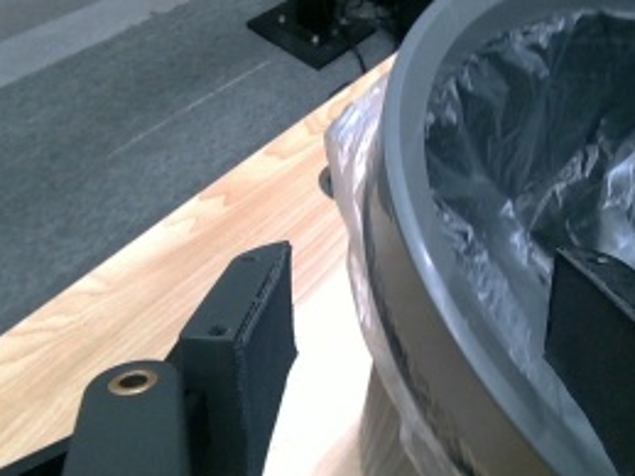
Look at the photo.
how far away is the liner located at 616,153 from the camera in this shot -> 246 millimeters
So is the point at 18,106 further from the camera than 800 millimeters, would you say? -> yes
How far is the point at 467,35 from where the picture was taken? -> 179 millimeters
